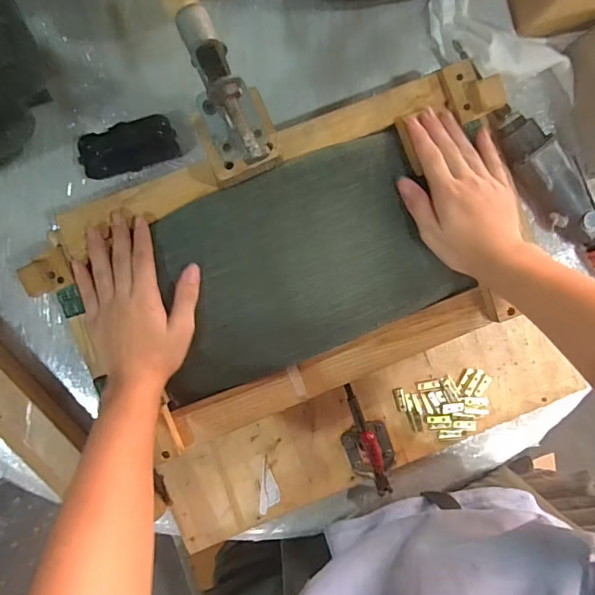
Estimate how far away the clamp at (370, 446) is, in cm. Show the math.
Edge pixels: (345, 384), (389, 493)
Physical size ≈ 13.6 cm
Apparent size = sqrt((389 - 345)^2 + (493 - 384)^2) = 118 px
Focal length ≈ 440 px
Depth = focal length * physical size / apparent size = 440 * 13.6 / 118 = 50.7 cm
